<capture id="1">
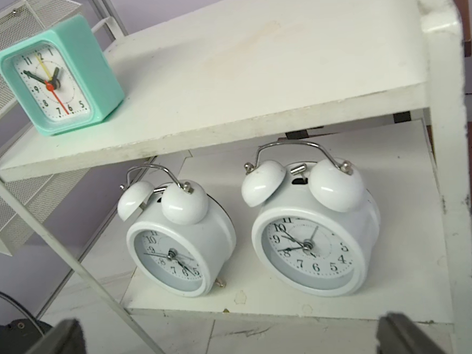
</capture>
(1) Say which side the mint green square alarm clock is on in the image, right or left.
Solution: left
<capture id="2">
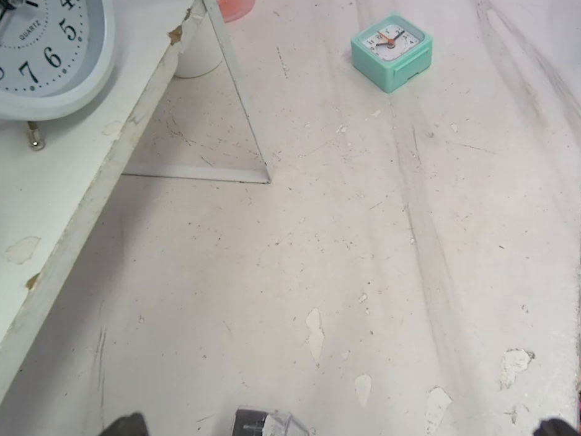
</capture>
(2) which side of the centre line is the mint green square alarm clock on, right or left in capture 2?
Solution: right
